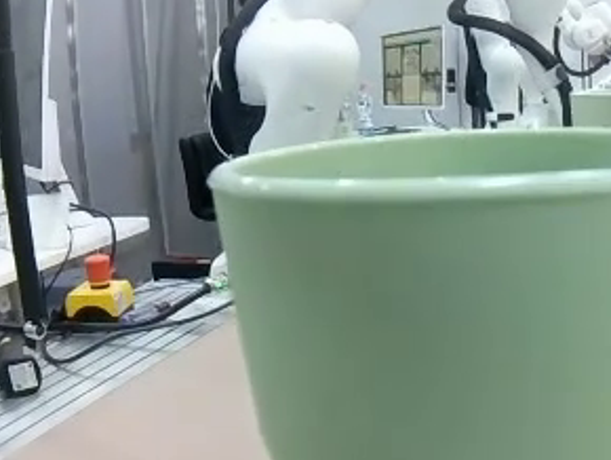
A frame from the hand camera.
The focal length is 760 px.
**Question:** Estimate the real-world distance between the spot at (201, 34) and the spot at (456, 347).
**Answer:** 204.4 inches

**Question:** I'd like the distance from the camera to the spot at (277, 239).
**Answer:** 3.2 inches

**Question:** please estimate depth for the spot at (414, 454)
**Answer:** 3.0 inches

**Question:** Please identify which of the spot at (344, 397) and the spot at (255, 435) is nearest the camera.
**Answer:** The spot at (344, 397)

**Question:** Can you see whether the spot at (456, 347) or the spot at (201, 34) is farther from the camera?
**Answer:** The spot at (201, 34)

